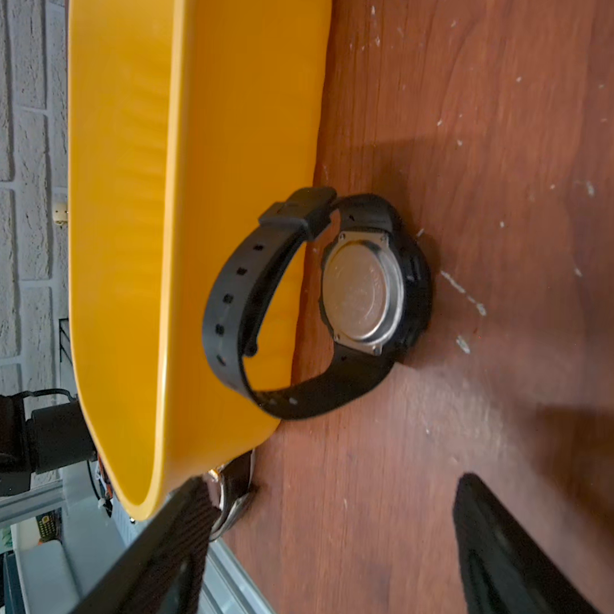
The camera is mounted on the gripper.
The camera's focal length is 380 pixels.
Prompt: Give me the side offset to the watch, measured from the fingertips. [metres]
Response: right 0.011

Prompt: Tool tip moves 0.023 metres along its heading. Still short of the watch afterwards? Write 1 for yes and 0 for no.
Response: 1

